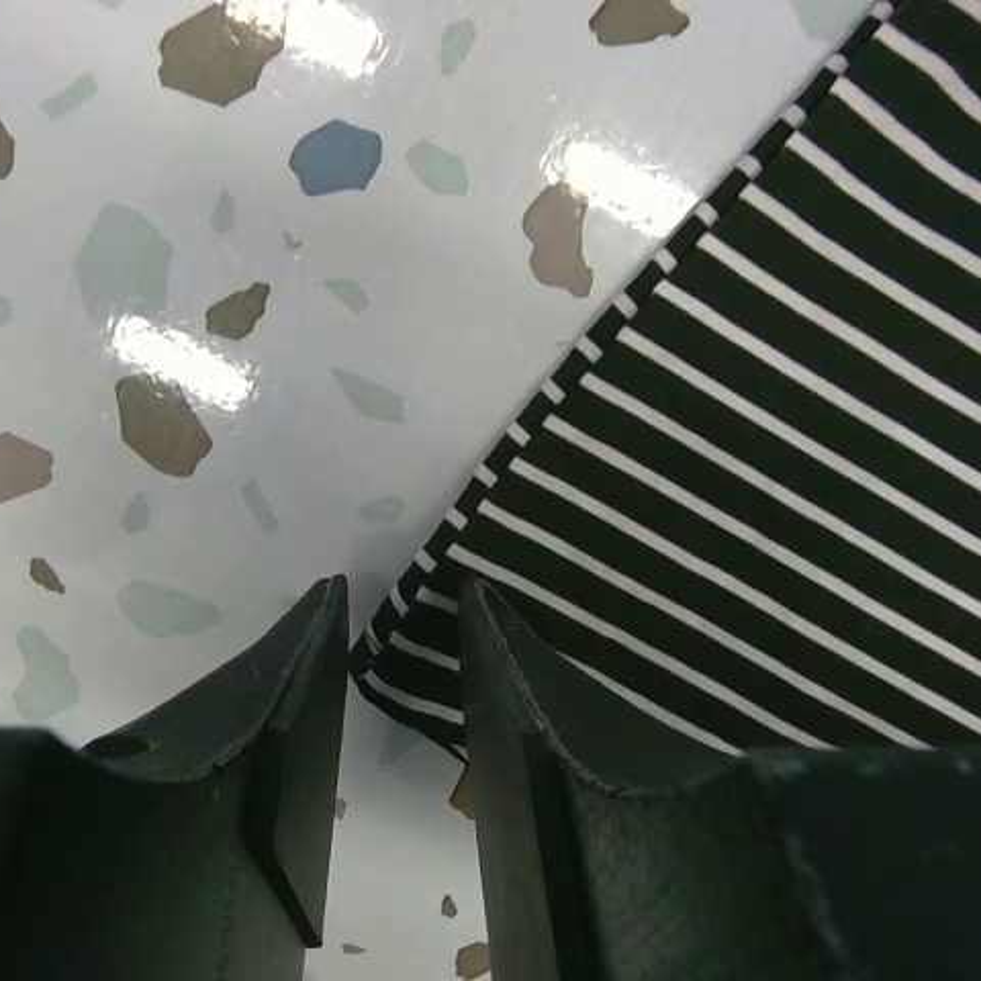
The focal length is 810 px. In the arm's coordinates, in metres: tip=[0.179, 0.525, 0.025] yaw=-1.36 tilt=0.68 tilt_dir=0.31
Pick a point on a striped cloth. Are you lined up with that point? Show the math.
Striped cloth: pixel (763, 509)
Where the gripper would land if lowered vertically: (404, 587)
Gap right in the image ≈ 0.067 m
Gap up in the image ≈ 0.016 m
Image right, in the arm's axes = (cos(yaw), sin(yaw)) = (cos(-1.36), sin(-1.36)) = (0.209, -0.978)
Image up, in the arm's axes = (-sin(yaw), cos(yaw)) = (0.978, 0.209)
Move = gap right × image right + gap up × image up = 0.067 × (0.209, -0.978) + 0.016 × (0.978, 0.209) = (0.030, -0.062) m
Goal = tip + move = (0.179, 0.525) + (0.030, -0.062) = (0.209, 0.463) m
Distance to move = √(0.030² + (-0.062)²) = 0.069 m
Lined up (within 0.02 m)? 0.069 ≥ 0.02, so no
